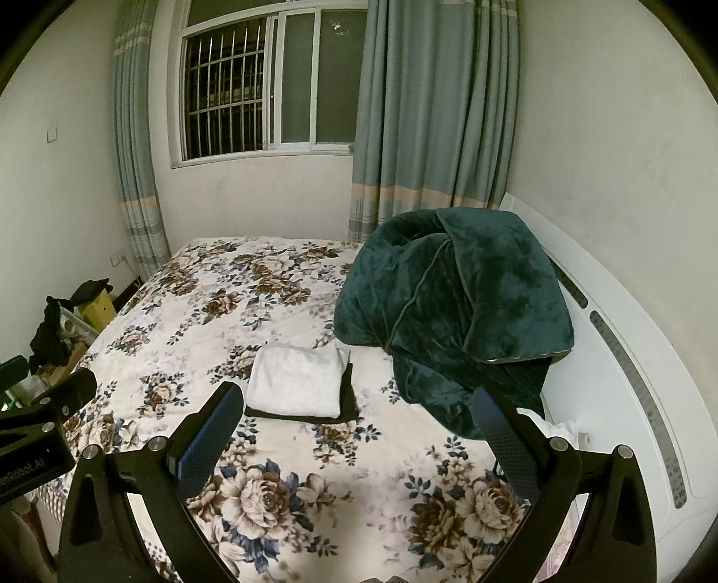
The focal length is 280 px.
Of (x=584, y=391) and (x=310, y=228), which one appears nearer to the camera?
(x=584, y=391)

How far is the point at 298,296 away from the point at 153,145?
1.510m

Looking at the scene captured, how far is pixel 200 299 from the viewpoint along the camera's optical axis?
3.338 feet

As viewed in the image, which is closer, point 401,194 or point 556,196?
point 556,196

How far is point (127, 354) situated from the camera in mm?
736

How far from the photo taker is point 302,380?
29.75 inches

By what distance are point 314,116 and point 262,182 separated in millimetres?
503

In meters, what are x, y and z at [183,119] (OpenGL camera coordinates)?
(-1.159, 1.208, -1.246)

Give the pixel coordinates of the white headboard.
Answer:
[628,359]

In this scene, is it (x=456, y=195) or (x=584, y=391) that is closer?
(x=584, y=391)

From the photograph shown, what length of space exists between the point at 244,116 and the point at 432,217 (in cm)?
136.3

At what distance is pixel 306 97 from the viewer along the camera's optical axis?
4.095ft

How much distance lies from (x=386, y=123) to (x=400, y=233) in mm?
656

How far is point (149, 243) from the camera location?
1.524 m

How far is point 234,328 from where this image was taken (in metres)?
0.911

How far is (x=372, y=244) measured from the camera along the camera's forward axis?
1.025 meters

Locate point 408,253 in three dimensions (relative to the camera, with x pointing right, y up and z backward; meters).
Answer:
(0.163, 0.165, -0.908)

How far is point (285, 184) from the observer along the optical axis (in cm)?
148.0
